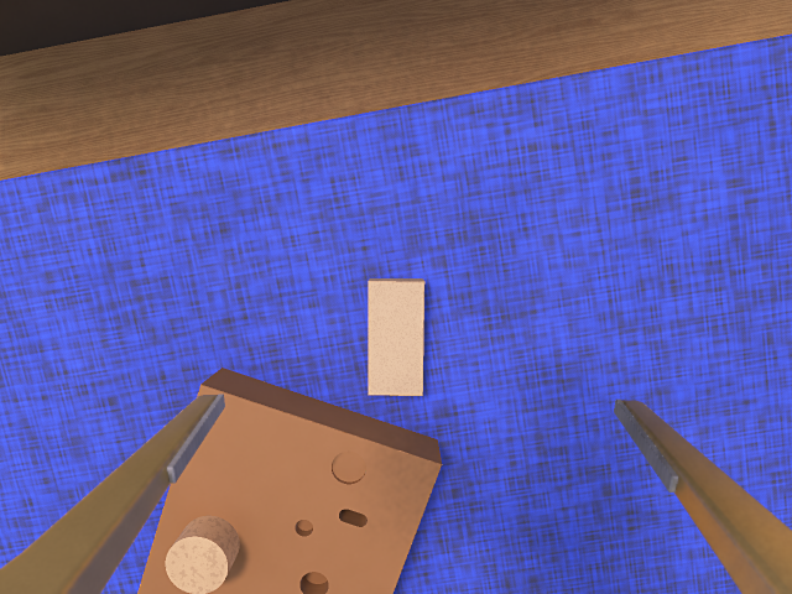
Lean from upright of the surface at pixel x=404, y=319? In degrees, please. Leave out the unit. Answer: 90
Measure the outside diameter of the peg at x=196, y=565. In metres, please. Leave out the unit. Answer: 0.041
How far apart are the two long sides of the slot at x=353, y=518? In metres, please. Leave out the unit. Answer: 0.010
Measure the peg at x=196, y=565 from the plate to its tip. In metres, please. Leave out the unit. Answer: 0.024
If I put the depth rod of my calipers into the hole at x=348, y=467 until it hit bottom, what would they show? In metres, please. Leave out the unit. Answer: 0.003
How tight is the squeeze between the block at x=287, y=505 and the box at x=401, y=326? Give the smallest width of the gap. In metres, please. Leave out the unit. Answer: 0.022
